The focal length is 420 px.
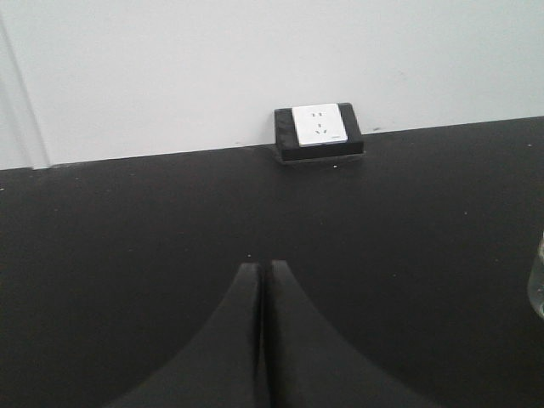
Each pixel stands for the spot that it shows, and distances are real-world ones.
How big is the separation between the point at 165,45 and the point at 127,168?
8.83 inches

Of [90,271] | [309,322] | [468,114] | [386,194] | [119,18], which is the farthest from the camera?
[468,114]

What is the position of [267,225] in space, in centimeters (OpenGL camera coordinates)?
(0.7, -5.1, -55.7)

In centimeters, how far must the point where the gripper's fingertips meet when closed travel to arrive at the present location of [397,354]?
29.6

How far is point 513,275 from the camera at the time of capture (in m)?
0.443

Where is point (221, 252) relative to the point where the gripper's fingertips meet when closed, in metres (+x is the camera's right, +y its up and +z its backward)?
(-0.050, -0.050, -0.391)

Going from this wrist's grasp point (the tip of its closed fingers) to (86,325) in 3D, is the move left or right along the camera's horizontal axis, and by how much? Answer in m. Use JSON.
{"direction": "left", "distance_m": 0.176}

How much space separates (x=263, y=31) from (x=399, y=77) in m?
0.269

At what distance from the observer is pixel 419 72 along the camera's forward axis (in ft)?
2.543

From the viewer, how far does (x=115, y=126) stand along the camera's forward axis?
762 millimetres

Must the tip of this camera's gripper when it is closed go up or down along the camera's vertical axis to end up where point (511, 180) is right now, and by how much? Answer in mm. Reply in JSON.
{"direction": "up", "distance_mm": 41}

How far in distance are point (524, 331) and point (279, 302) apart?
384 mm

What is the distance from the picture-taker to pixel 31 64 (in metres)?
0.696

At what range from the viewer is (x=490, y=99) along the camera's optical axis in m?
0.818

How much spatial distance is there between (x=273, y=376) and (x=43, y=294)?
17.46 inches

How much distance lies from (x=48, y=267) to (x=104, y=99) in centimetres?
34.3

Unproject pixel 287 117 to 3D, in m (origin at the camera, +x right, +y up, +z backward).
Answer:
(0.047, 0.127, -0.755)

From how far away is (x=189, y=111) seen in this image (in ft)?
2.511

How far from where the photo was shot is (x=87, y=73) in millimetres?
712

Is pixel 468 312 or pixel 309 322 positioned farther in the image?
pixel 468 312

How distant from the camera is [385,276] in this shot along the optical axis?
0.455 metres

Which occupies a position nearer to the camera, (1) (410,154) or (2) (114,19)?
(2) (114,19)

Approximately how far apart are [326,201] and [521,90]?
50.8 cm

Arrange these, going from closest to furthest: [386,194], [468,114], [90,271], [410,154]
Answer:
[90,271] → [386,194] → [410,154] → [468,114]

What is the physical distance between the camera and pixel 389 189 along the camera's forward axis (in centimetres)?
62.4

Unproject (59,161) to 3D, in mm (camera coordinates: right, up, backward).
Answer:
(-377, 50, -780)

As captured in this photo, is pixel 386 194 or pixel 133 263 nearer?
pixel 133 263
